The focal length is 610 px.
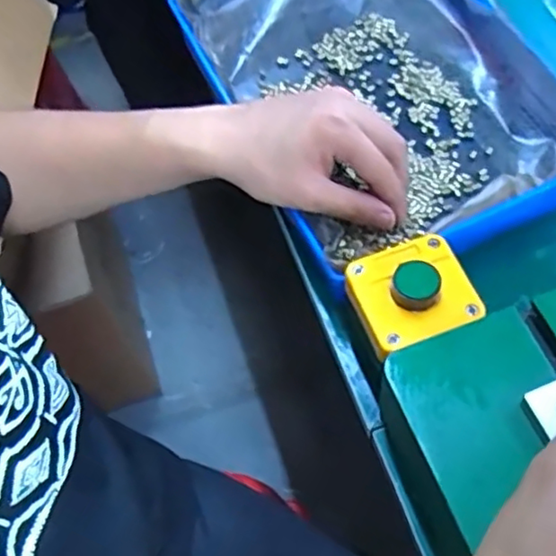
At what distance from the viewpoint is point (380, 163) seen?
413 mm

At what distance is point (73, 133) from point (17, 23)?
0.418 meters

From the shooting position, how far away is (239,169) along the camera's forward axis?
16.60 inches

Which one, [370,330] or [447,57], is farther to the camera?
[447,57]

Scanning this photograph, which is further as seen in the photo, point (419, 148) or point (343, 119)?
point (419, 148)

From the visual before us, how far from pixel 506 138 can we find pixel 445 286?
0.182m

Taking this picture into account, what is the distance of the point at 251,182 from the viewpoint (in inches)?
16.63

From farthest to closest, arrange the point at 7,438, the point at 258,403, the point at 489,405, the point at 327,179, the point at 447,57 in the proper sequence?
the point at 258,403 → the point at 447,57 → the point at 327,179 → the point at 7,438 → the point at 489,405

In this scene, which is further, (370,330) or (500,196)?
(500,196)

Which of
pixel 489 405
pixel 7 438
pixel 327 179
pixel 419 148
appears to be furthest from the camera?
pixel 419 148

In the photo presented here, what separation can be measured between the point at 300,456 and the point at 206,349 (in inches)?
11.28

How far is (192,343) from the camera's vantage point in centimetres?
123.5

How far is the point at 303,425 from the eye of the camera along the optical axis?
3.710 feet

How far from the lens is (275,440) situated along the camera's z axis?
3.739 ft

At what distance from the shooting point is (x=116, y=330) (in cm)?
101.8

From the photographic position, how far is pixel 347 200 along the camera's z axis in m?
0.415

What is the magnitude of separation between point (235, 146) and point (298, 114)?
0.046 meters

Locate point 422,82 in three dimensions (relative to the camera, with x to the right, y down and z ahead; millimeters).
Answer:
(121, -159, 525)

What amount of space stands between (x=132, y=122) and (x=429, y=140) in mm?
222

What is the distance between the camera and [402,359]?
0.342 metres

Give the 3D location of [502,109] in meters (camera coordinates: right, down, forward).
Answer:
(0.178, -0.131, 0.493)

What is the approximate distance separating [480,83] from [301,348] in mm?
719

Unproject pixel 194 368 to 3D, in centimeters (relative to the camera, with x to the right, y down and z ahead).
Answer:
(-16.1, 18.1, 120.7)
